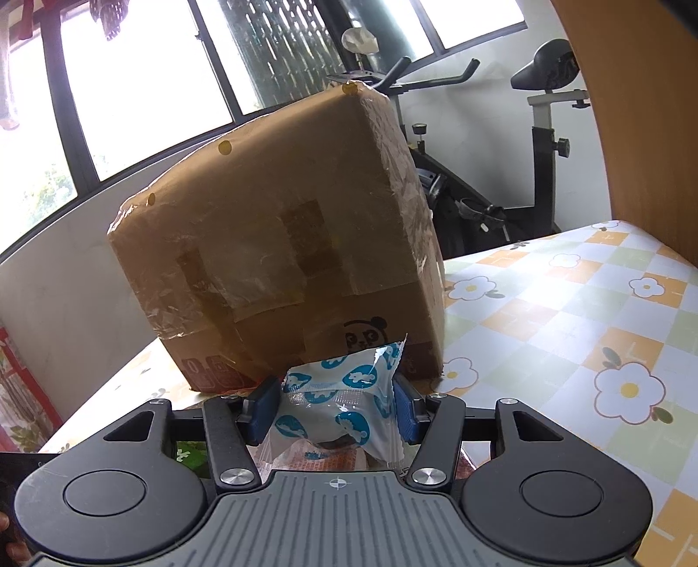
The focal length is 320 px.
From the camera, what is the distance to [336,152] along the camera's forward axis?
0.184 meters

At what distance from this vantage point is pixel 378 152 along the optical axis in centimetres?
18.4

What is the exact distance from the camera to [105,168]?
1.083m

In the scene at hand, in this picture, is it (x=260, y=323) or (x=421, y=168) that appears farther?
(x=421, y=168)

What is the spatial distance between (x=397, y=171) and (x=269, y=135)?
0.305 feet

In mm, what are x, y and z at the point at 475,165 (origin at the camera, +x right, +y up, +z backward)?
(595, 586, -1203)

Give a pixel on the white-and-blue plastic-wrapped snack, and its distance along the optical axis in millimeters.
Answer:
(338, 410), 114 millimeters

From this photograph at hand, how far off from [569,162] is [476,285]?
3.024 ft

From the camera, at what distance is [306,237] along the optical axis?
217 millimetres

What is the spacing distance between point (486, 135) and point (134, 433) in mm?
1389

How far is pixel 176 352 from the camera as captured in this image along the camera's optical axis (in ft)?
1.089

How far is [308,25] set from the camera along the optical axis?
1.444 m

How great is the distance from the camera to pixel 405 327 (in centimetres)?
23.5

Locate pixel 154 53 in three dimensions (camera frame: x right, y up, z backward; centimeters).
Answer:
(-87.1, 120.7, -103.7)

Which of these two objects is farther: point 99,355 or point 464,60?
point 99,355

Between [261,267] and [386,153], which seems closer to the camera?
[386,153]

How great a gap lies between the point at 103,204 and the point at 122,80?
0.671m

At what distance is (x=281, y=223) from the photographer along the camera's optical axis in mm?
215
